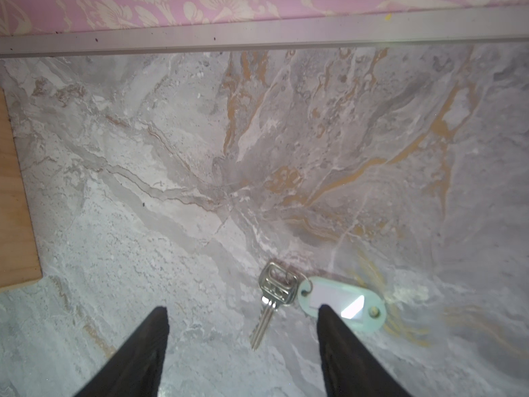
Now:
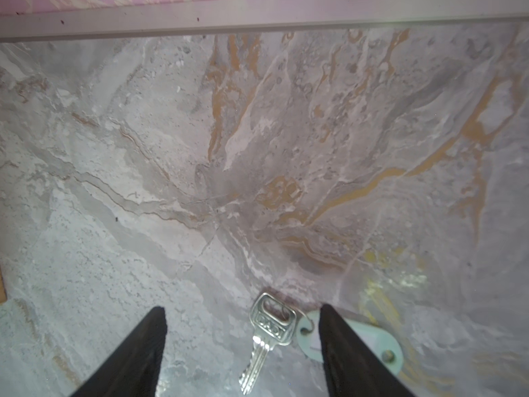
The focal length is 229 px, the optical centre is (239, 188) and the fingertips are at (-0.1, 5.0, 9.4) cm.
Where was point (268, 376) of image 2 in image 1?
[274, 334]
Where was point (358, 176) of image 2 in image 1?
[348, 165]
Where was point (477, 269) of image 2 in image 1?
[445, 238]
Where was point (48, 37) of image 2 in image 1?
[84, 53]
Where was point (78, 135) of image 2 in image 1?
[111, 134]
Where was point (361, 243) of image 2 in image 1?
[351, 220]
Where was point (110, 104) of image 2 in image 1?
[139, 108]
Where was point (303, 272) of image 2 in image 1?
[303, 245]
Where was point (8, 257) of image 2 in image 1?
[44, 240]
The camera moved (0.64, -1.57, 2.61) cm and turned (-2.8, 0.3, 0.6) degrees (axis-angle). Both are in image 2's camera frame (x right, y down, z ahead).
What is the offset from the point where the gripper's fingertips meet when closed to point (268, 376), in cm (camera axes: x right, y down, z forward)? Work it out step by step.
In image 1: (274, 334)
Lens distortion: small
With the camera's turn undone = (274, 334) rotated by (2.8, -0.3, -0.6) degrees = (273, 318)
Shift in y = 318 - 376 = -58 px
Pixels from centre = 318 - 188 = 130 px
Depth = (focal length * move down - pixels from centre * move ahead) / shift = (229 * (-1.57) - 130 * 2.61) / (-58) = (-359.53 - 339.3) / (-58) = -698.83 / (-58) = 12.0 cm
Right of the camera ~ 1.5 cm
Down from the camera ~ 9.2 cm
From the fingertips = (right, down, depth) - fingertips = (1.5, 9.2, 12.0) - (-0.1, 5.0, 9.4) = (1.6, 4.2, 2.6) cm
If I closed now, would that point be between the fingertips? no
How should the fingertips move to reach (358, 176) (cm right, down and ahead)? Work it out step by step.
In image 1: (348, 165)
Lens distortion: small
With the camera's turn undone = (348, 165) rotated by (2.8, -0.3, -0.6) degrees = (347, 153)
Shift in y = 153 - 176 = -23 px
Pixels from centre = 153 - 188 = -35 px
Depth = (focal length * move down - pixels from centre * move ahead) / shift = (229 * (-1.57) - (-35) * 2.61) / (-23) = (-359.53 - (-91.35)) / (-23) = -268.18 / (-23) = 11.7 cm
Right of the camera = (x - centre x) * depth / focal length = (358 - 239) * 11.7 / 229 = 6.1 cm
Down from the camera = (y - centre y) * depth / focal length = (176 - 188) * 11.7 / 229 = -0.6 cm
From the fingertips = (right, down, depth) - fingertips = (6.1, -0.6, 11.7) - (-0.1, 5.0, 9.4) = (6.2, -5.6, 2.3) cm
If I closed now, would that point be between the fingertips? no
